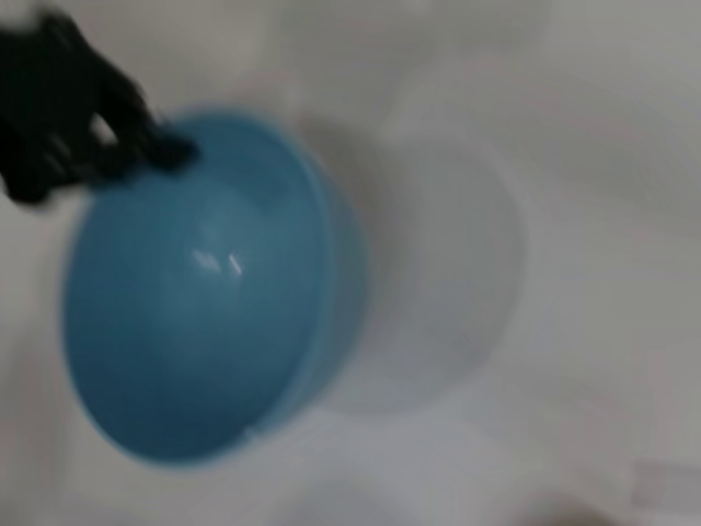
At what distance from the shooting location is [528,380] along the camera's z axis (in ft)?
1.03

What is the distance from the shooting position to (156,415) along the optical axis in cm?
32.2

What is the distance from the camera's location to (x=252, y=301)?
367 millimetres

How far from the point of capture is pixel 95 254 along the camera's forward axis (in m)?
0.34

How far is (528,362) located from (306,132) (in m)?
0.21

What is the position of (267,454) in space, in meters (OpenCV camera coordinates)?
(-0.050, 0.105, 0.370)

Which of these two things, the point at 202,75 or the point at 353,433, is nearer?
the point at 353,433

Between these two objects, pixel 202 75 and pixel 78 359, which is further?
pixel 202 75

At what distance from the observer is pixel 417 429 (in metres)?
0.33

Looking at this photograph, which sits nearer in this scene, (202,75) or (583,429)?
(583,429)

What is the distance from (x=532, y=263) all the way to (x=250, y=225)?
152mm

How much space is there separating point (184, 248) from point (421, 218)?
13.1cm

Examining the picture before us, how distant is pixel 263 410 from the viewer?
32.5 centimetres

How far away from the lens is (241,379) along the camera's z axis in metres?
0.35

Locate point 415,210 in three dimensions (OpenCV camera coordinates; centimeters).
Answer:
(3.2, -3.0, 37.1)

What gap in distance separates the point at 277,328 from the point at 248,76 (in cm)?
20.6

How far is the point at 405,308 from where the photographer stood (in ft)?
1.17

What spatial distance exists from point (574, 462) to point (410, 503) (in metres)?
0.08

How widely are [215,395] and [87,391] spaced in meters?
0.06

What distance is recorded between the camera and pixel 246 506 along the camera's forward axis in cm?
36.7

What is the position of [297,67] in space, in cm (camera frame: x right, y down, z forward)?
(-4.1, -13.4, 45.1)
